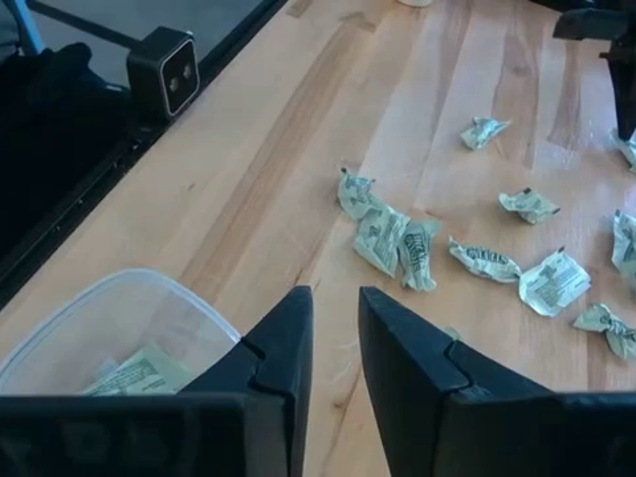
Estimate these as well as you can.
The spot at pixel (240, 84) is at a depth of 35.7 centimetres.
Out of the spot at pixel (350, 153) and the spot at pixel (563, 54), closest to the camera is the spot at pixel (350, 153).
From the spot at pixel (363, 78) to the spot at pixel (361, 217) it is 16.4 centimetres.
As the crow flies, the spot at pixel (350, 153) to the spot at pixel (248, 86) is 10.5 centimetres.
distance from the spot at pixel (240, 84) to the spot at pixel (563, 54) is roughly 37.5 centimetres
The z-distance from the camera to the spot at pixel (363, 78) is 39.3 centimetres.
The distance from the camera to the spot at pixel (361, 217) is 29.4 centimetres.
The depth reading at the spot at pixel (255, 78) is 36.4 centimetres.
